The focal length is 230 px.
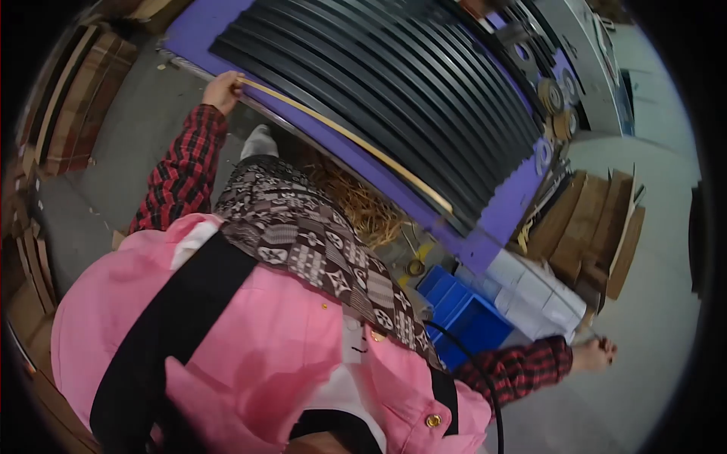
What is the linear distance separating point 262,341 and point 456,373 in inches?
12.29

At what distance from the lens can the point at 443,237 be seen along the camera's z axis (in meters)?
0.584

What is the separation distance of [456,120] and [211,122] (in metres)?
0.527

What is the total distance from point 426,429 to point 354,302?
0.363 ft

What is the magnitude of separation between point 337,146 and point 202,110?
0.281 m

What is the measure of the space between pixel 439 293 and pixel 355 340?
128.0 centimetres

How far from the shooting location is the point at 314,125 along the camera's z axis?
0.435m

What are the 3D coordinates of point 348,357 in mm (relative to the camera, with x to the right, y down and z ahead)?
(-2, 95, 171)

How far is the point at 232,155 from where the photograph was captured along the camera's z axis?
3.409 ft

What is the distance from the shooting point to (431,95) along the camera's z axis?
17.53 inches

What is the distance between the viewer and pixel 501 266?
4.001ft

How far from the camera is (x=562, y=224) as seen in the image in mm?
1089

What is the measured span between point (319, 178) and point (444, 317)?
101.1 cm

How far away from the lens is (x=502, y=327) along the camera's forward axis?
5.015ft

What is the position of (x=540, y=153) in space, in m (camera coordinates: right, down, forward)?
(0.648, -0.295, 0.561)

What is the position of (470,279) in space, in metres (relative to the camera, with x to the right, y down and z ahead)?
(0.826, 0.277, 1.458)

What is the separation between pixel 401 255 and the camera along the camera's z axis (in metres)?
1.404

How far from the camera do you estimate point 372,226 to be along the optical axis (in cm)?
126.6
